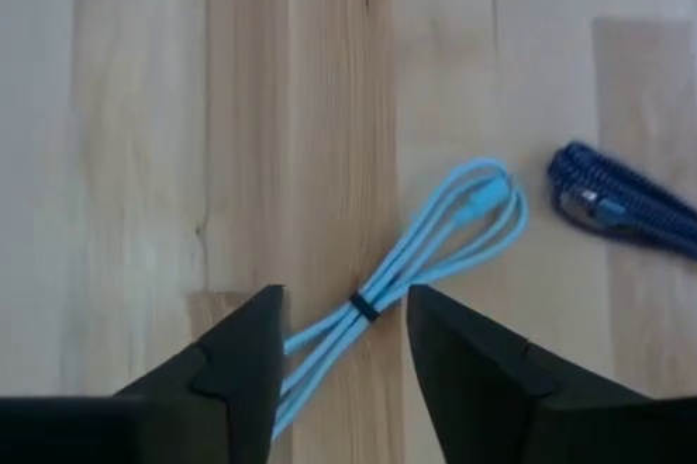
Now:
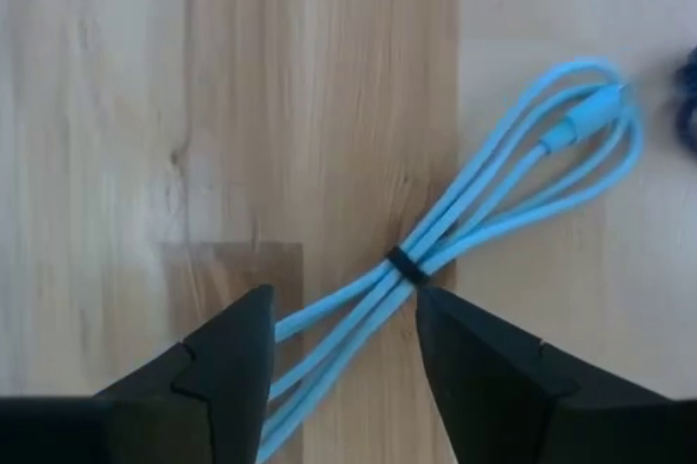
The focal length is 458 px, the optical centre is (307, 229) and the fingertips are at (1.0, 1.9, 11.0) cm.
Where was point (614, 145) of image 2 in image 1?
[508, 216]
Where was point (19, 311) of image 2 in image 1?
[83, 339]
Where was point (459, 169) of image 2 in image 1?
[399, 236]
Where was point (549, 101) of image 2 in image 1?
[459, 188]
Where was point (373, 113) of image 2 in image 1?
[338, 197]
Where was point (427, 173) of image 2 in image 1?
[376, 241]
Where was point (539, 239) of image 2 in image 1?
[459, 285]
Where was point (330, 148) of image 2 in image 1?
[308, 223]
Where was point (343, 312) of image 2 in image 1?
[319, 339]
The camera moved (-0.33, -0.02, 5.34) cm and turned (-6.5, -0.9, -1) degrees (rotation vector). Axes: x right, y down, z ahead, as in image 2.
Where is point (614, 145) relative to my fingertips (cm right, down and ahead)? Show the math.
Same point in image 1: (508, 216)
Lens distortion: small
With the camera's turn undone = (508, 216) rotated by (6.5, 0.9, 1) degrees = (519, 167)
Disparity in x = 519 - 614 = -95 px
Pixels from centre = 519 - 307 = 212 px
Depth = (focal length * move right - pixels from centre * move ahead) / disparity = (458 * (-0.33) - 212 * 5.34) / (-95) = (-151.14 - 1132.08) / (-95) = -1283.22 / (-95) = 13.5 cm
Right of the camera ≈ 9.2 cm
Down from the camera ≈ -2.5 cm
From the fingertips = (right, down, depth) - fingertips = (9.2, -2.5, 13.5) - (1.0, 1.9, 11.0) = (8.2, -4.4, 2.5) cm
Between the fingers? no
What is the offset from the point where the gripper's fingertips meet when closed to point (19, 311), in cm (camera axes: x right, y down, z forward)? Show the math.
Same point in image 1: (83, 339)
Lens distortion: small
With the camera's turn undone = (83, 339) rotated by (6.5, 0.9, 1) degrees = (95, 281)
Disparity in x = 95 - 19 = 76 px
Pixels from centre = 95 - 307 = -212 px
Depth = (focal length * move right - pixels from centre * move ahead) / disparity = (458 * (-0.33) - (-212) * 5.34) / 76 = (-151.14 - (-1132.08)) / 76 = 980.94 / 76 = 12.9 cm
Right of the camera = (x - centre x) * depth / focal length = (19 - 307) * 12.9 / 458 = -8.1 cm
Down from the camera = (y - centre y) * depth / focal length = (311 - 229) * 12.9 / 458 = 2.3 cm
From the fingertips = (right, down, depth) - fingertips = (-8.1, 2.3, 12.9) - (1.0, 1.9, 11.0) = (-9.1, 0.4, 1.9) cm
Between the fingers? no
